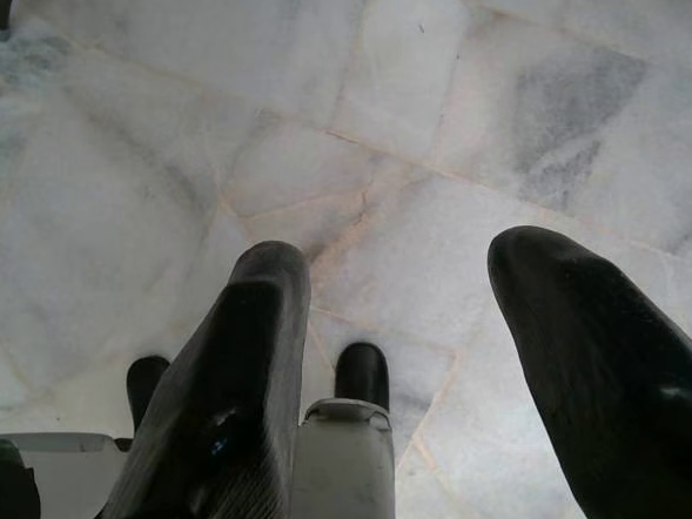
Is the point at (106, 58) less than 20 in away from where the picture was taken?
no

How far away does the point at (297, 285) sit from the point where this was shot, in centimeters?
about 8.9 cm

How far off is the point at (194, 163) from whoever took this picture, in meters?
about 0.671 m

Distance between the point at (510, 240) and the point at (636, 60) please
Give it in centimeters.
about 72.6 cm

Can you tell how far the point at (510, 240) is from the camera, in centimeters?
about 9.9 cm

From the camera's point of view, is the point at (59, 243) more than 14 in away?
yes

